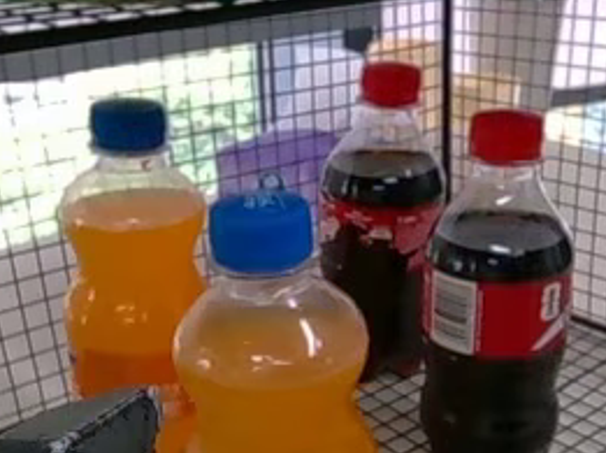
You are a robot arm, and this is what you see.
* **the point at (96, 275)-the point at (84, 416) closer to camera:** point at (84, 416)
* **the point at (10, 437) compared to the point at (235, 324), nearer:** point at (10, 437)
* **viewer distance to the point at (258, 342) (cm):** 25
